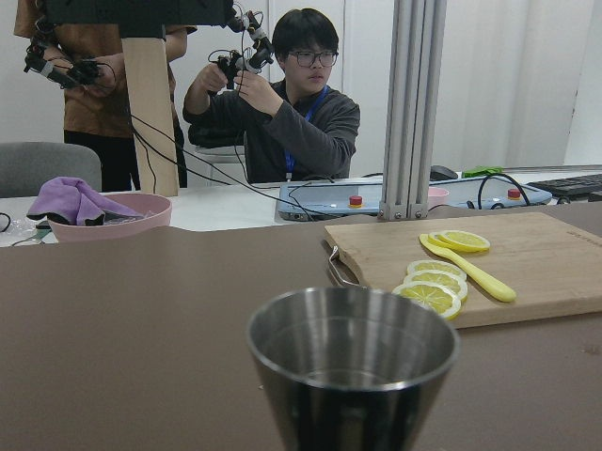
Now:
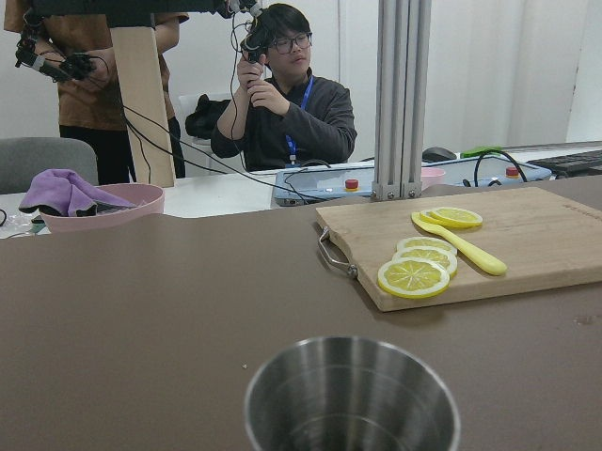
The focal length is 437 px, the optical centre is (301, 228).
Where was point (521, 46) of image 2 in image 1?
[522, 68]
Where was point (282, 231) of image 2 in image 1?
[291, 248]
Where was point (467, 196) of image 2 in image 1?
[473, 219]
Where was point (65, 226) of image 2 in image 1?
[73, 235]
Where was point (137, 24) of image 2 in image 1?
[149, 36]
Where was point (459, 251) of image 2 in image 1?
[468, 276]
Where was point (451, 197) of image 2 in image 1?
[457, 220]
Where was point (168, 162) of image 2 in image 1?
[173, 171]
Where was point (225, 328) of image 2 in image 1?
[239, 347]
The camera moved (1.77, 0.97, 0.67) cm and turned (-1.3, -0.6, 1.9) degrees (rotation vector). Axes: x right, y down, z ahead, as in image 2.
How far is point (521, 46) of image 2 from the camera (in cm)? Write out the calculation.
Match in image 1: (522, 68)
Lens distortion: small
Without the rotation = (522, 68) rotated by (1.3, 0.6, -1.9) degrees = (524, 48)
Shift in x = 524 − 521 = 3 px, too small to triangulate
Depth ≈ 229.3 cm
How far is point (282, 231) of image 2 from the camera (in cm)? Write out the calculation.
Match in image 1: (291, 248)
Lens distortion: small
Without the rotation = (291, 248) rotated by (1.3, 0.6, -1.9) degrees = (296, 238)
Shift in x = 296 − 282 = 14 px
Pixels from centre = 296 − 301 = -5 px
Depth = (focal length × move right − pixels from centre × move ahead) ÷ shift = (437 × 1.77 − (-5) × 0.67) ÷ 14 = (773.49 − (-3.35)) ÷ 14 = 776.84 ÷ 14 = 55.5 cm
